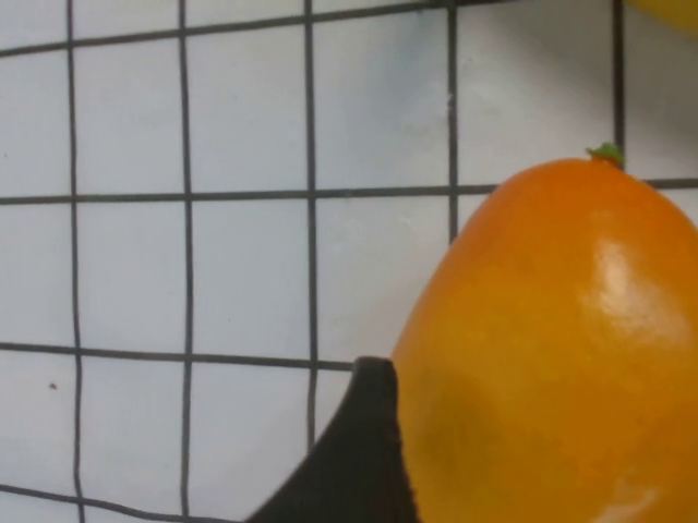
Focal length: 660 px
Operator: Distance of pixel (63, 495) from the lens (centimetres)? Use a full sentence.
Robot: In camera coordinates, pixel (63, 495) has a depth of 22 centimetres.
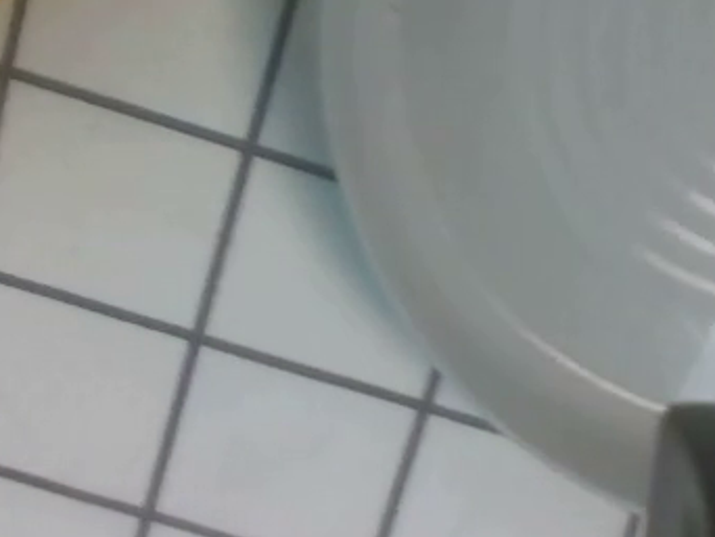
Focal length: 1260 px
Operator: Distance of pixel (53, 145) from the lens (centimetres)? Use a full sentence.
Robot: In camera coordinates, pixel (53, 145) has a depth of 24 centimetres.
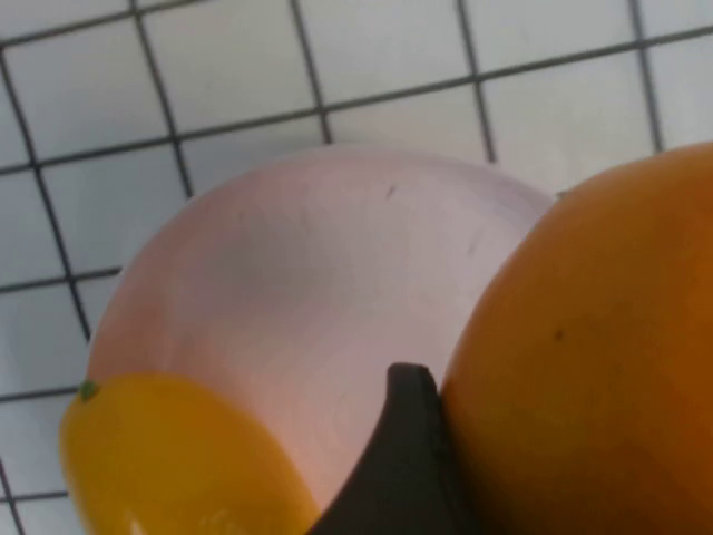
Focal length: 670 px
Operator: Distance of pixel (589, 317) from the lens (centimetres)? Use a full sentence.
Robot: In camera coordinates, pixel (589, 317) has a depth of 8 centimetres.
